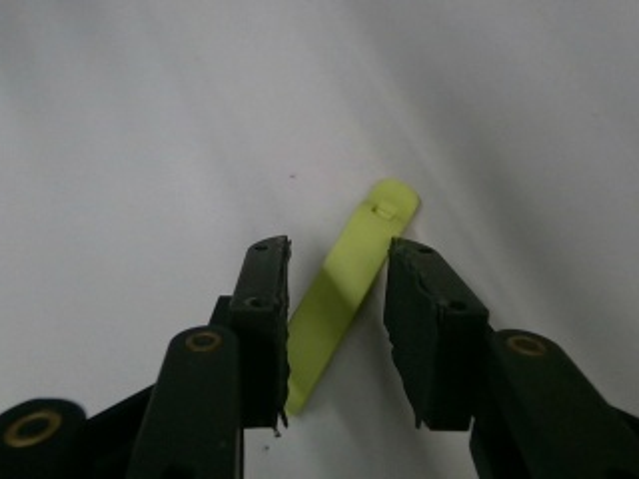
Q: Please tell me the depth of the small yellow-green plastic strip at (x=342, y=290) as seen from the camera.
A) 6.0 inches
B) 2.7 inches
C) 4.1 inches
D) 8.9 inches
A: C
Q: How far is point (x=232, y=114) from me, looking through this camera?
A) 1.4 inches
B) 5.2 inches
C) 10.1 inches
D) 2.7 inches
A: B
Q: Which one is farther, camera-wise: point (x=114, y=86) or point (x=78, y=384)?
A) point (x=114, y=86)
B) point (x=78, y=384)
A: A
